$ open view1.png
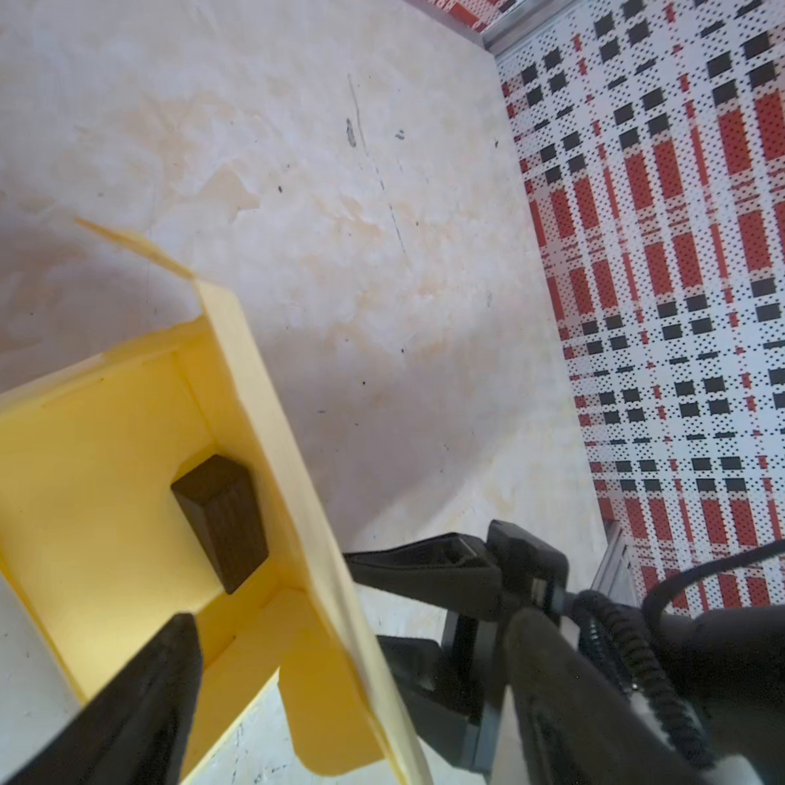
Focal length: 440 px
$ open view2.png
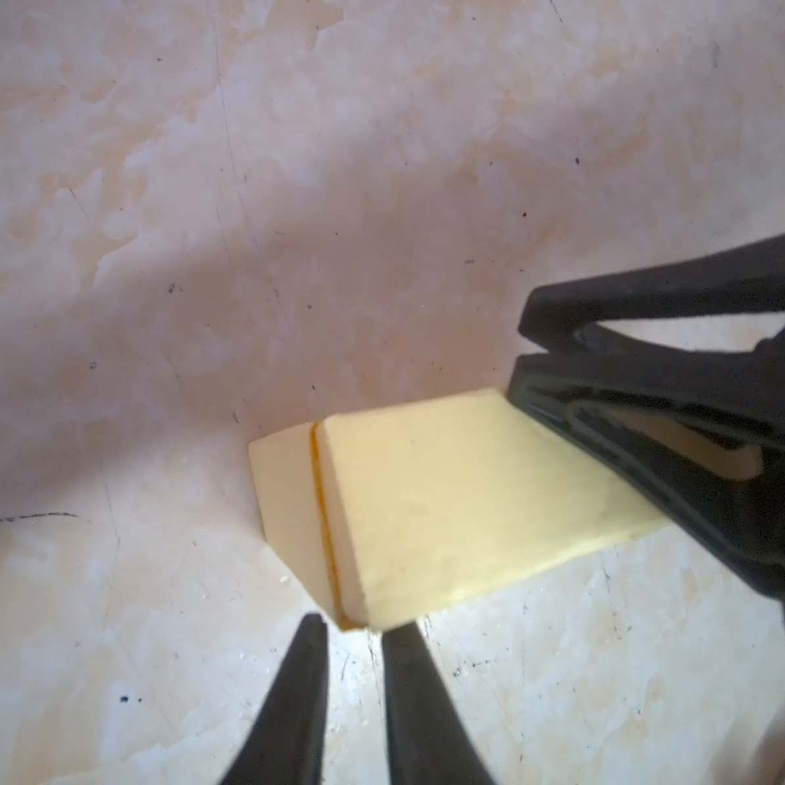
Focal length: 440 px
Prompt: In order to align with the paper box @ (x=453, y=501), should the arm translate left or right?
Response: right

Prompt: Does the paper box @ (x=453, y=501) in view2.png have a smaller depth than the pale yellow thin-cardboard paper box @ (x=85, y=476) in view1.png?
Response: yes

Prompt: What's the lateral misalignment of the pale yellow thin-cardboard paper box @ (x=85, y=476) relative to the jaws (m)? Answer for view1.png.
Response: left: 0.117 m

